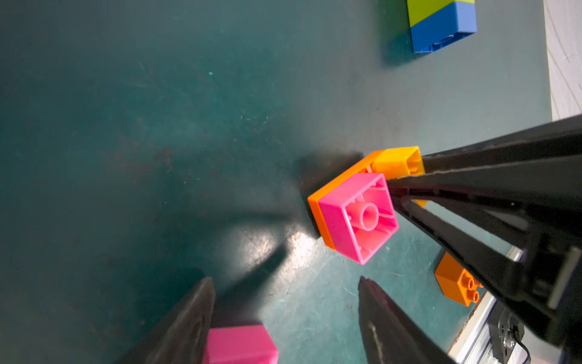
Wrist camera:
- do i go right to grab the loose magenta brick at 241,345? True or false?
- false
